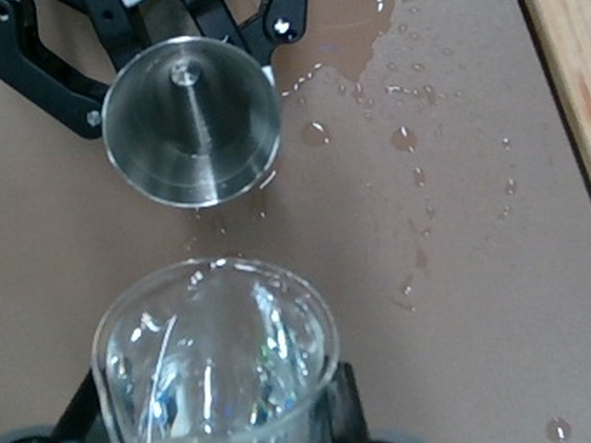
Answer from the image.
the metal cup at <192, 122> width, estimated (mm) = 43
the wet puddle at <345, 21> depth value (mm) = 299
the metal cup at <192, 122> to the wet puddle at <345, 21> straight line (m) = 0.15
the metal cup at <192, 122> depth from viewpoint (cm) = 17
